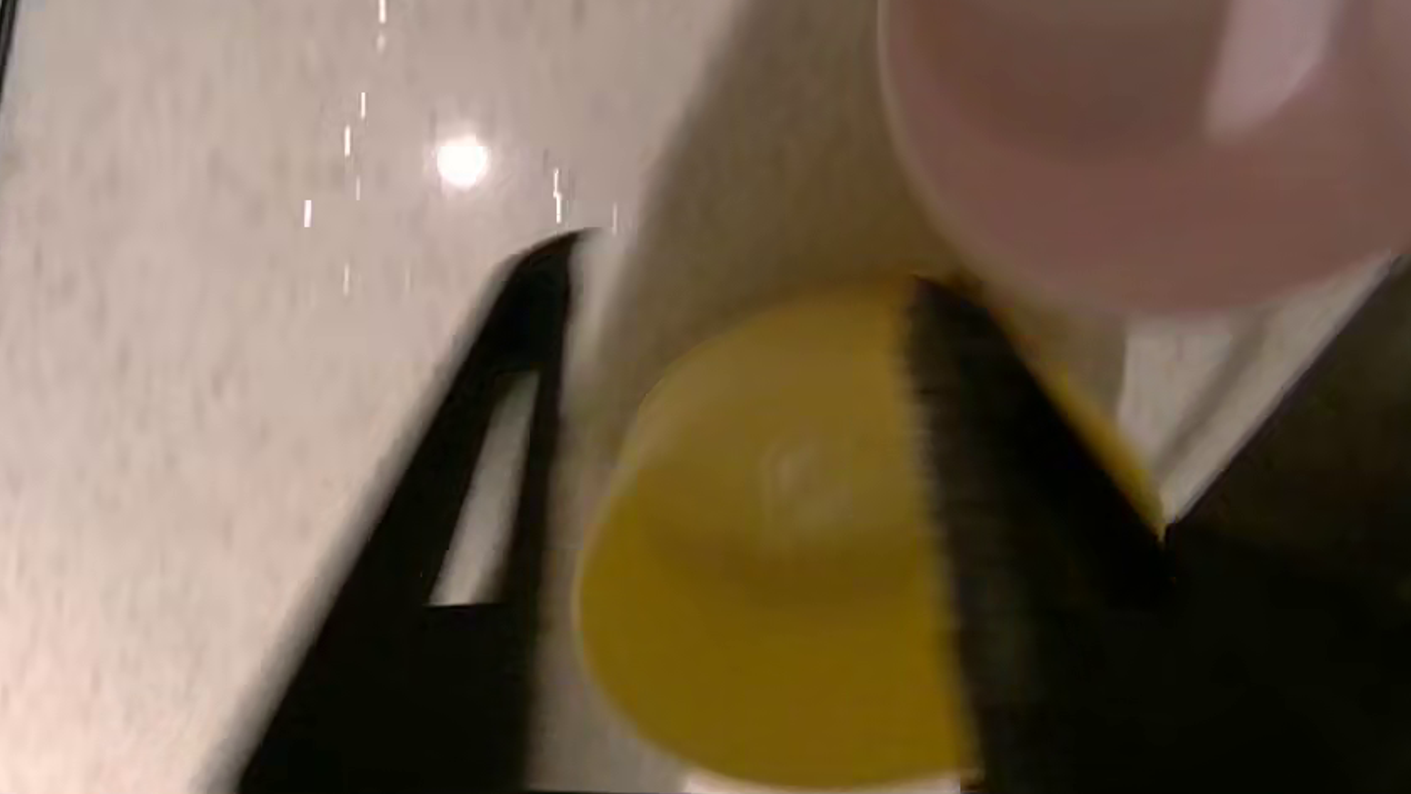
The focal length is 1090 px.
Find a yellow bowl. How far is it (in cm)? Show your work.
Pixel: (772, 559)
Opposite edges: (733, 329), (790, 790)
Apparent size = √((790 − 733)² + (790 − 329)²) = 465 px
Actual size ≈ 10.6 cm
Distance = focal length × actual size / apparent size = 1090 × 10.6 / 465 = 24.8 cm
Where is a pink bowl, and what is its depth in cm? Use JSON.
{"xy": [1243, 2], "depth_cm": 23.4}
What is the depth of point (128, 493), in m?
0.272
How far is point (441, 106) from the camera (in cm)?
23.1
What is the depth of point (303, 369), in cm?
25.9
